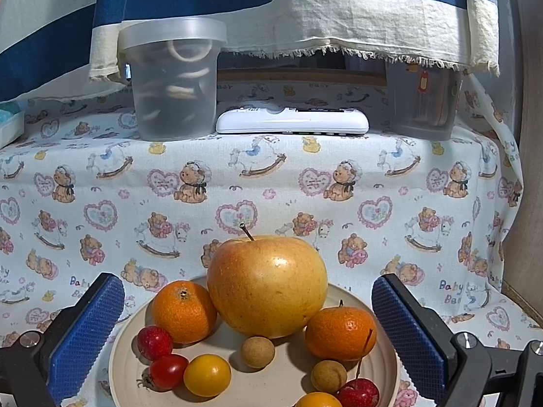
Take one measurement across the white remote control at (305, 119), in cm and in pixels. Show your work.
Actual size ≈ 13.7 cm
Endpoints: (218, 118), (367, 120)
Size in pixels = √((367 − 218)² + (120 − 118)²) = 149 px
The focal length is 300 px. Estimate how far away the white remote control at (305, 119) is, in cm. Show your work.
Distance = focal length × actual size / size in pixels = 300 × 13.7 / 149 = 27.6 cm
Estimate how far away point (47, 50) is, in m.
0.25
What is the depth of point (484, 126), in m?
0.27
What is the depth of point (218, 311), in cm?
20.5
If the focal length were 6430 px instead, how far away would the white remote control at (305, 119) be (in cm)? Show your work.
Distance = focal length × actual size / size in pixels = 6430 × 13.7 / 149 = 591.2 cm
